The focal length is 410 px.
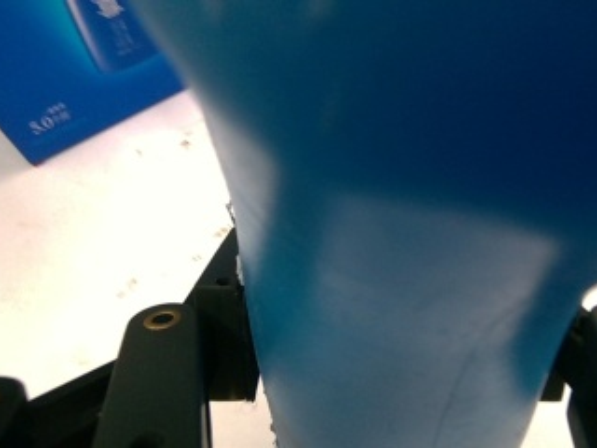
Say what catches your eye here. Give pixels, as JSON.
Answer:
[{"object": "blue bottle", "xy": [418, 215]}]

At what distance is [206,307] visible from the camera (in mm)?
81

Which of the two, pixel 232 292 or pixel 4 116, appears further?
pixel 4 116

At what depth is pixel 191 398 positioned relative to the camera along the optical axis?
0.06 metres

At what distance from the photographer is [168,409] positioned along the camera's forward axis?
2.12 inches

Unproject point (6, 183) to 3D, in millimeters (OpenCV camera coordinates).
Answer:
(-257, -36, 377)

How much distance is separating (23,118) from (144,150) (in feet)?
0.32

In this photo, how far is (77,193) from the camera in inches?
13.96

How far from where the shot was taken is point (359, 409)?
0.240 feet

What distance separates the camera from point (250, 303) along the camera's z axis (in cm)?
7.8

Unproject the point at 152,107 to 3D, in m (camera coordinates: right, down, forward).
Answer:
(-0.149, -0.119, 0.425)

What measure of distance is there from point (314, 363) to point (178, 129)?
0.36 metres

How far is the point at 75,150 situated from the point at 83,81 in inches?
2.53

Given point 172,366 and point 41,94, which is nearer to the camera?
point 172,366

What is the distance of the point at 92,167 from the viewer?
0.37 m

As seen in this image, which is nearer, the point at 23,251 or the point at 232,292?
the point at 232,292

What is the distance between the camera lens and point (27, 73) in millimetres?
343

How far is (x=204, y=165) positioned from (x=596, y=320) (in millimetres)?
321
